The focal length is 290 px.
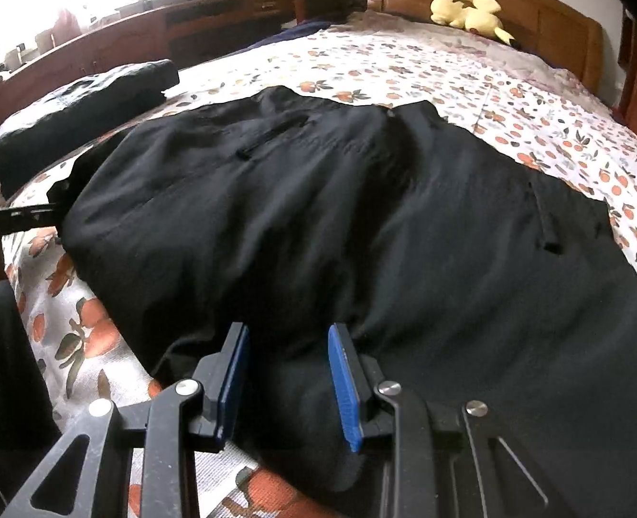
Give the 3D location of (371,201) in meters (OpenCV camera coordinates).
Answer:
(0.030, -0.032, 0.159)

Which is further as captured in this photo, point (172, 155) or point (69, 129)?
point (69, 129)

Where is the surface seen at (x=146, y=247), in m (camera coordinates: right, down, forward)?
(-0.088, -0.006, 0.131)

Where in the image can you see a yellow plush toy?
[471,13]

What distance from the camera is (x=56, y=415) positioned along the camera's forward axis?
8.9 cm

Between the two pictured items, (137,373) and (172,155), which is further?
(172,155)

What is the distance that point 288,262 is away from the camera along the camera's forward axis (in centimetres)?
13.6

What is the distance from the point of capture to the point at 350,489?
8.2 centimetres

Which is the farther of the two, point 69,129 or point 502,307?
point 69,129

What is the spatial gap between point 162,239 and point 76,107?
408 millimetres

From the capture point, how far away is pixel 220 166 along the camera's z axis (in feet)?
0.579

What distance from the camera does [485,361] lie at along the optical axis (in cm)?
11.4

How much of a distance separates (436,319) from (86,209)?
223mm

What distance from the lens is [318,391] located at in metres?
0.108

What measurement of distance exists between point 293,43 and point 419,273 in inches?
33.60

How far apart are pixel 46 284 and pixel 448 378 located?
0.831ft

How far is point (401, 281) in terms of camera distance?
13.6 cm

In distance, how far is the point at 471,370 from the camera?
11.3 centimetres
